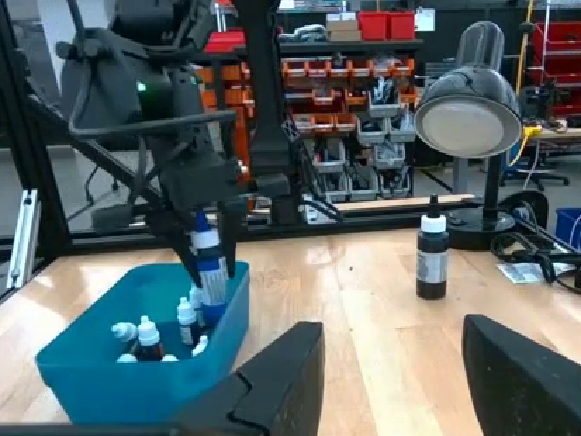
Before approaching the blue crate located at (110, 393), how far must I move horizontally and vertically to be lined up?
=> 0.182 m left; 0.149 m down
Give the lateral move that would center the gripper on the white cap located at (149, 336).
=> 0.191 m left
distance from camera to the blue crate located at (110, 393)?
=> approx. 0.321 m
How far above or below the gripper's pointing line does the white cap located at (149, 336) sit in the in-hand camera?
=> 0.155 m down
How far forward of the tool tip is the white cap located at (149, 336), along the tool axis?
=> approx. 0.255 m
